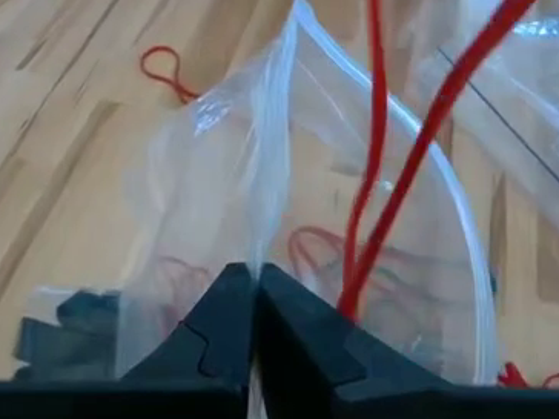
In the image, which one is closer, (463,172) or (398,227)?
(398,227)

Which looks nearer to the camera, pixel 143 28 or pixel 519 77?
pixel 519 77

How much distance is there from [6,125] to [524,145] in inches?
14.32

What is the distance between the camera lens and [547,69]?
1.267 ft

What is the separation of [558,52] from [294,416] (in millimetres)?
407

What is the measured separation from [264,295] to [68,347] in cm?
17.3

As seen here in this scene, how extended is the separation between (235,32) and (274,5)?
4.7 centimetres

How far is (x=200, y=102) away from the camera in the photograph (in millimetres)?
366

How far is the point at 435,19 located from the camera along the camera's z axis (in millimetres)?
420

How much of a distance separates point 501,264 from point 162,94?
9.98 inches

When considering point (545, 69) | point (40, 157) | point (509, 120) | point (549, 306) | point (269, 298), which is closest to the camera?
point (269, 298)

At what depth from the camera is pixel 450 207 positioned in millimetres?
319

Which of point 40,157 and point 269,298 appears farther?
point 40,157

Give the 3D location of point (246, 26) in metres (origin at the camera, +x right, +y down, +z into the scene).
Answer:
(-0.029, -0.153, 0.415)

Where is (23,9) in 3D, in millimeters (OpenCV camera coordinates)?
(-234, -184, 422)

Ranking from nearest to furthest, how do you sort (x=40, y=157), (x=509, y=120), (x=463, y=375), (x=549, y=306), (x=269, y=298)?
(x=269, y=298), (x=463, y=375), (x=549, y=306), (x=40, y=157), (x=509, y=120)

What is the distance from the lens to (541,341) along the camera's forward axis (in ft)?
0.923

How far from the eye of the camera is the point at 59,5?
0.427 m

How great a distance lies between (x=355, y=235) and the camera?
0.308 metres

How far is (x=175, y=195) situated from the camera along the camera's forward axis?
0.322 meters

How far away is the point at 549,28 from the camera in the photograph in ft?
1.355

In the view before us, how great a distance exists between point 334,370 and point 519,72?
1.244 feet

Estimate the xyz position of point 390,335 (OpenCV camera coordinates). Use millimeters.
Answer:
(57, 66, 273)
